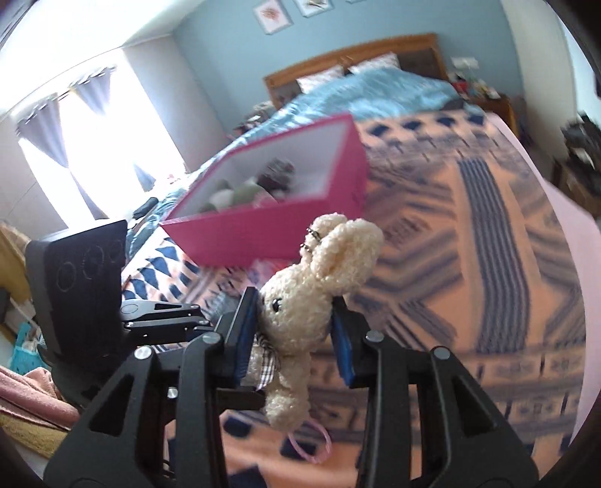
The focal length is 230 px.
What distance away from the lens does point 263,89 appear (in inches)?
87.64

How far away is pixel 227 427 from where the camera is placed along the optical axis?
0.554ft

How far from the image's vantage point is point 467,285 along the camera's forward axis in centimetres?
17.9

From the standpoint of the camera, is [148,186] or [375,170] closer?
[375,170]

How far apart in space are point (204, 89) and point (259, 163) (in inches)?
113.05

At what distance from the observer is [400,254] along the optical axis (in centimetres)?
24.7

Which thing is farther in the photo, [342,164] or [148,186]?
[148,186]

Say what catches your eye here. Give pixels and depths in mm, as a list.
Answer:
- plush rabbit [301,300]: 97 mm
- pink box [271,233]: 254 mm
- bed [488,263]: 179 mm

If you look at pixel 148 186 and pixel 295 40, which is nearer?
pixel 295 40

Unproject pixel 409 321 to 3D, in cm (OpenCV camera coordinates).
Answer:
(11.3, 8.1, 18.8)

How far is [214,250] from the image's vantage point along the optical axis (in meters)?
0.335

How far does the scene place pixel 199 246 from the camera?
1.121ft

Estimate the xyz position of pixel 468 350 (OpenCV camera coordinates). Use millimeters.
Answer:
(154, 100, 138)

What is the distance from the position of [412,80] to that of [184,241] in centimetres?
175.3

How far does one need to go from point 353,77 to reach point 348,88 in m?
0.212

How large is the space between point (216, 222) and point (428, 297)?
255 millimetres

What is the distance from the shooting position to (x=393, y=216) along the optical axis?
29.3 centimetres

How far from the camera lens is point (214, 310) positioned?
0.295 metres
